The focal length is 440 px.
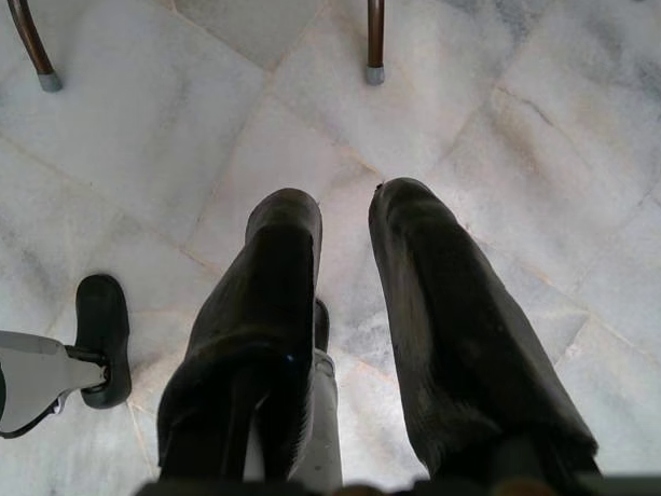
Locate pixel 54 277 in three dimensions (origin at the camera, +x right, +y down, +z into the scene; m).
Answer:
(-0.413, 0.044, 0.641)

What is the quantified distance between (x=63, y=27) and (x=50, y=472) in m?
0.666

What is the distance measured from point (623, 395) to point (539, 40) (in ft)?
1.826

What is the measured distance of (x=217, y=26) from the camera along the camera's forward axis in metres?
0.634

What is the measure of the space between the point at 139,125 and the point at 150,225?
0.492 feet

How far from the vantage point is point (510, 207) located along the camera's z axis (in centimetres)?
64.3

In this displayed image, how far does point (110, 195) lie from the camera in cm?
63.7

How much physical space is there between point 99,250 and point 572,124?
0.734m

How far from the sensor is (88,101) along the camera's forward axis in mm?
637

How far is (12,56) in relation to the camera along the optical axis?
0.636 metres

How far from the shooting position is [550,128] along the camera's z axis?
2.102 ft

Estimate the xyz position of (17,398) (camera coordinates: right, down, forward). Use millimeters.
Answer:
(-291, 140, 399)

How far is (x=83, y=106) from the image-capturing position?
0.637 metres

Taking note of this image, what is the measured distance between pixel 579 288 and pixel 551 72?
329mm

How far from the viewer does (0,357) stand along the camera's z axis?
381 mm

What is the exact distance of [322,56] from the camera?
0.633 m

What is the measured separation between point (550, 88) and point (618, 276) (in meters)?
0.303

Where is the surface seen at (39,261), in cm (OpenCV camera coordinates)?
(-43.6, 2.0, 64.0)
